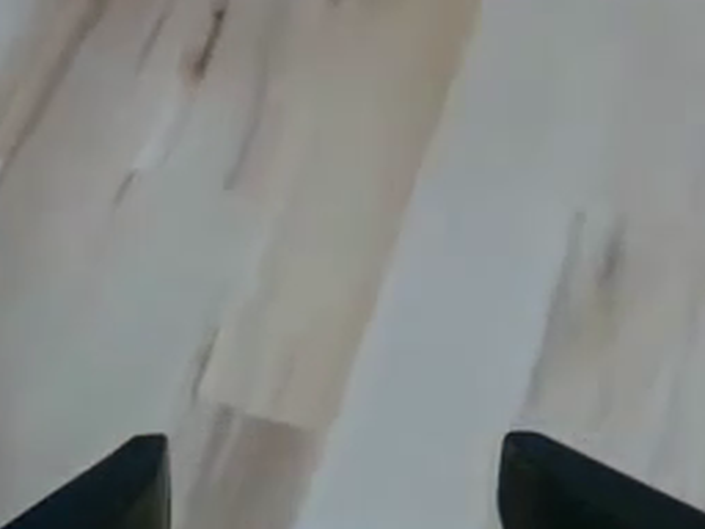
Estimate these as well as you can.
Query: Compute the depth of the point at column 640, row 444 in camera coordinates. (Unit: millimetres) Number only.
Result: 213
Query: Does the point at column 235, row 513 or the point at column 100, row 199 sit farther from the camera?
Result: point at column 100, row 199
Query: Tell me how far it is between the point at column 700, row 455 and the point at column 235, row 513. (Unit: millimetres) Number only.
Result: 110
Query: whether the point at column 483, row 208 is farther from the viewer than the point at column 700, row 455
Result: Yes.
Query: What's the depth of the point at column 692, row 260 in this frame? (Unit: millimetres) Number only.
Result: 231
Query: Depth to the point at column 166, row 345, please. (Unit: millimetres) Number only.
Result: 243
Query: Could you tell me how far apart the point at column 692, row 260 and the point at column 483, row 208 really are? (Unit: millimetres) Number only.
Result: 53
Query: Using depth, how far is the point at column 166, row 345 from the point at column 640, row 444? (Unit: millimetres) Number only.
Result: 123
